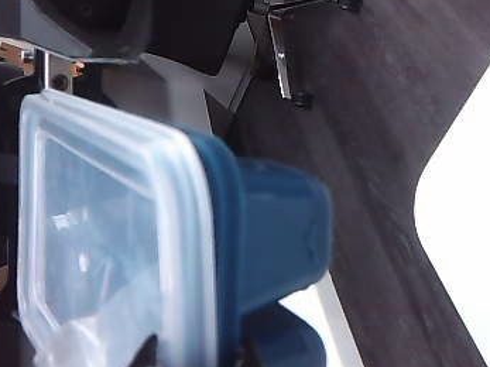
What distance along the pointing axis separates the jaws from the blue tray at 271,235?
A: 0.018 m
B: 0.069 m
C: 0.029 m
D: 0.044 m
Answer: C
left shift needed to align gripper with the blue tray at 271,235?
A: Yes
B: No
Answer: B
